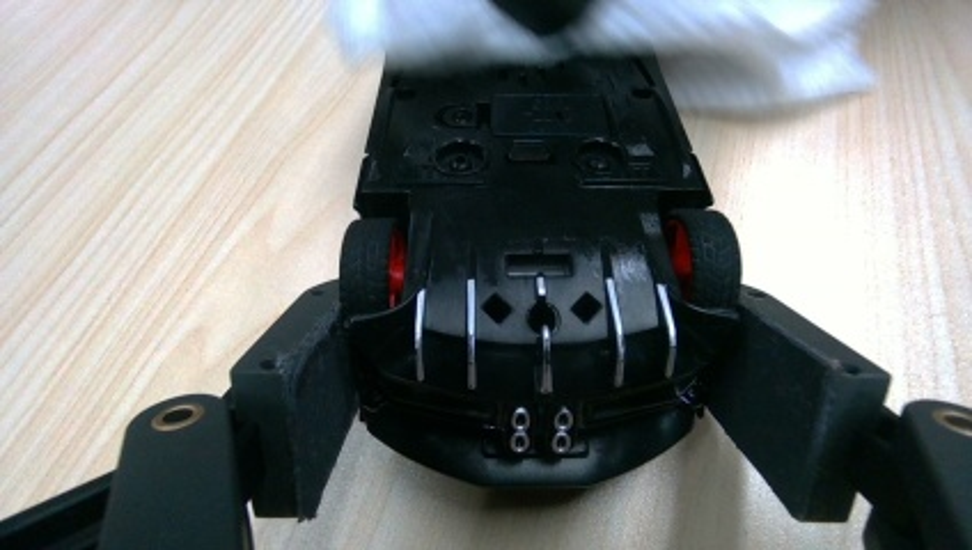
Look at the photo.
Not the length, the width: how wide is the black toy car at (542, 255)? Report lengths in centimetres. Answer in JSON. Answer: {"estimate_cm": 6.1}
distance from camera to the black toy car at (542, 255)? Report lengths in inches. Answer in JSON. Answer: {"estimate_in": 3.0}
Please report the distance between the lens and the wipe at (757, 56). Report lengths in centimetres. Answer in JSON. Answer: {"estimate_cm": 13.3}
